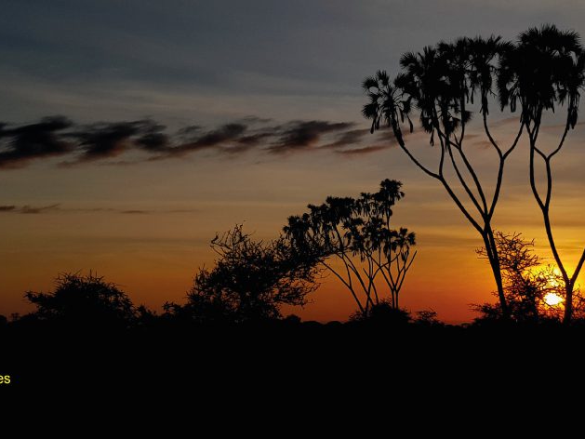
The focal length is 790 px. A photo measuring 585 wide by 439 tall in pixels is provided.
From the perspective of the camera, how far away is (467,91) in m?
43.9

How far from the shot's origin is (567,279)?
41.6 meters

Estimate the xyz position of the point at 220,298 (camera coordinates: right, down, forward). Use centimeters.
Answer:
(-454, 499, 5034)

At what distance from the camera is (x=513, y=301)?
4398 centimetres

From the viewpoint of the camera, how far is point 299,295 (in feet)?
168

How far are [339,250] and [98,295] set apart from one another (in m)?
19.7

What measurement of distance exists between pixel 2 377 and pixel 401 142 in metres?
26.2

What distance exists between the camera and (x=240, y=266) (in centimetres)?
5055

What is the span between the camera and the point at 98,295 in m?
49.5

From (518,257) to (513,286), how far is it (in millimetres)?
1648

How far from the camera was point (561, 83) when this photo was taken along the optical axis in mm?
42976

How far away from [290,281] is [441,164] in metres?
12.8

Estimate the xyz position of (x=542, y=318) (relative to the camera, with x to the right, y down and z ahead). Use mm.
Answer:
(13653, 5408, 42819)

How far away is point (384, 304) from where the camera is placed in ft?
195

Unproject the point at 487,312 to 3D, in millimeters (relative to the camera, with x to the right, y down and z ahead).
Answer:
(11731, 5617, 47219)

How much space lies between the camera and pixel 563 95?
142 ft

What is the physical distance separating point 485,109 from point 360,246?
35.0 m
